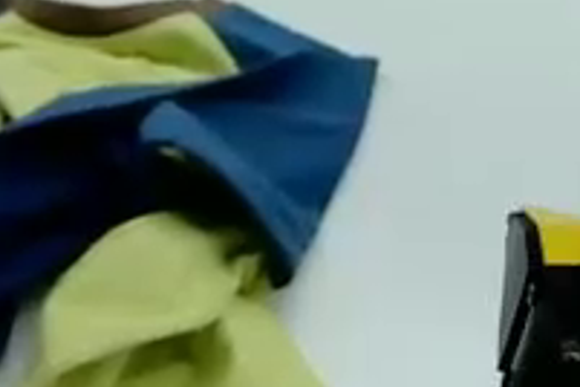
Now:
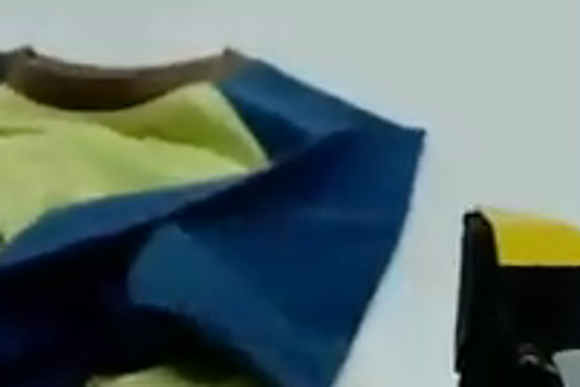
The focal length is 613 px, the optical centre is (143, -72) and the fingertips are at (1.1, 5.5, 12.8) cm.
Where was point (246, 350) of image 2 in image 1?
[243, 193]
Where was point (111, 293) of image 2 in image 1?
[120, 149]
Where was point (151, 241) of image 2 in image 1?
[153, 110]
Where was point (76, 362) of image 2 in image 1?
[82, 220]
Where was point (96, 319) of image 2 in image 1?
[106, 171]
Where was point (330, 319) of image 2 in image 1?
[304, 191]
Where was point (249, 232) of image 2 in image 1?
[231, 118]
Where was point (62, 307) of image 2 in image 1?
[73, 164]
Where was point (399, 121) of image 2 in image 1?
[353, 52]
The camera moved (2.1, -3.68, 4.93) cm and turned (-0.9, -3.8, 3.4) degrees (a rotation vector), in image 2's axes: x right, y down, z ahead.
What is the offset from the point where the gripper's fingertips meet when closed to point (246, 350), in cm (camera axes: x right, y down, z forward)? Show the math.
In image 1: (243, 193)
Lens distortion: too large to triangulate
Estimated depth ~ 14.4 cm
Right of the camera ~ 3.0 cm
Down from the camera ~ 12.1 cm
Offset = (right, down, depth) - fingertips = (3.0, 12.1, 14.4) - (1.1, 5.5, 12.8) = (1.9, 6.6, 1.6) cm
Between the fingers? no
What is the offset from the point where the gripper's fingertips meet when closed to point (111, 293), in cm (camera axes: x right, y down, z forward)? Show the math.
In image 1: (120, 149)
Lens distortion: too large to triangulate
Estimated depth ~ 16.8 cm
Right of the camera ~ -1.0 cm
Down from the camera ~ 11.4 cm
Offset = (right, down, depth) - fingertips = (-1.0, 11.4, 16.8) - (1.1, 5.5, 12.8) = (-2.1, 5.9, 4.0) cm
Between the fingers? no
